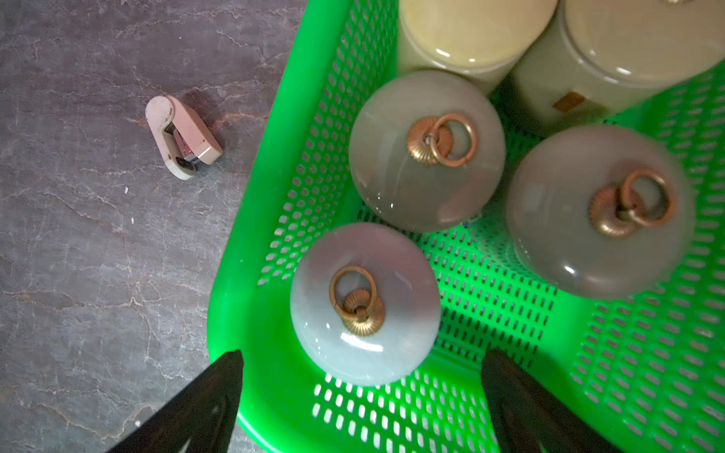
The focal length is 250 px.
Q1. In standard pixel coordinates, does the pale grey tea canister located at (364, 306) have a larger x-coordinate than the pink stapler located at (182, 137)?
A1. yes

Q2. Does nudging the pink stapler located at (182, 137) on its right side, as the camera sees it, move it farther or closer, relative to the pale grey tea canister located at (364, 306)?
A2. farther

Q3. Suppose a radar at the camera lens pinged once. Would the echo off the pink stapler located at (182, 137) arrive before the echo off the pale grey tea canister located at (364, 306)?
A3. no

